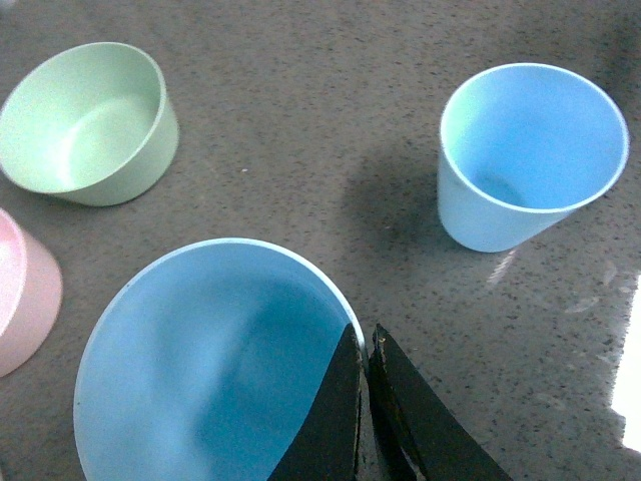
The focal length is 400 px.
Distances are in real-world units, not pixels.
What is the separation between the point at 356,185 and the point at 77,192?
174 millimetres

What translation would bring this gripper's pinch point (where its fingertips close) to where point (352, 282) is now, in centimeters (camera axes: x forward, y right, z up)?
(14.0, 1.0, 0.0)

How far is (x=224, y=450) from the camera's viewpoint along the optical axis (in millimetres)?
143

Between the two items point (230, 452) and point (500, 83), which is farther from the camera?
point (500, 83)

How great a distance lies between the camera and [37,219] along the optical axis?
0.951 feet

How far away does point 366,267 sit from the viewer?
0.799ft

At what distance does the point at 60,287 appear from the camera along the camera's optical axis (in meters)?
0.254

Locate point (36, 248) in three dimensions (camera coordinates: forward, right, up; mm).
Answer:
(239, -171, -1)

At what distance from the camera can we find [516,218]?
16.8 cm

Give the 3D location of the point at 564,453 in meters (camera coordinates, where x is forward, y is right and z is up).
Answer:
(0.199, 0.123, -0.104)

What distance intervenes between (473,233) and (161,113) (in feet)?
0.656

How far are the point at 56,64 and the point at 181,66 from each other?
0.088 m

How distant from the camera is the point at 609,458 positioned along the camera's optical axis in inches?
7.71

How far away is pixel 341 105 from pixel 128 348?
226mm

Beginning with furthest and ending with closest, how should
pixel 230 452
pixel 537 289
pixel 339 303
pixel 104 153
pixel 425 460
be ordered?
pixel 104 153 → pixel 537 289 → pixel 230 452 → pixel 339 303 → pixel 425 460

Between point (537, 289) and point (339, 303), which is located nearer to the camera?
point (339, 303)

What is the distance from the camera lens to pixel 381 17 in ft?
1.014

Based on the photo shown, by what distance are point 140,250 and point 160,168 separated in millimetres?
57

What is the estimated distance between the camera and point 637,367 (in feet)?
0.680

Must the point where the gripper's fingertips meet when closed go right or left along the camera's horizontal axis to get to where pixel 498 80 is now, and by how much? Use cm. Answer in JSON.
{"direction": "right", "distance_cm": 7.3}

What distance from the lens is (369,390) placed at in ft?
0.289

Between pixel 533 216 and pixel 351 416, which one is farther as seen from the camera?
pixel 533 216

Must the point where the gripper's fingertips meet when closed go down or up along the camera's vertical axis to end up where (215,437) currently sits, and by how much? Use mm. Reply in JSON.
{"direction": "down", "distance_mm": 48}

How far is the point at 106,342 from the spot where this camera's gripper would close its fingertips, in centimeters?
6.7

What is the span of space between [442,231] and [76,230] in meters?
0.251

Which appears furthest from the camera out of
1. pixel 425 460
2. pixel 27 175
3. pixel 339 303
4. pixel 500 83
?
pixel 27 175

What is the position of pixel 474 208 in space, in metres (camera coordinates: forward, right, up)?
(0.178, 0.069, 0.017)
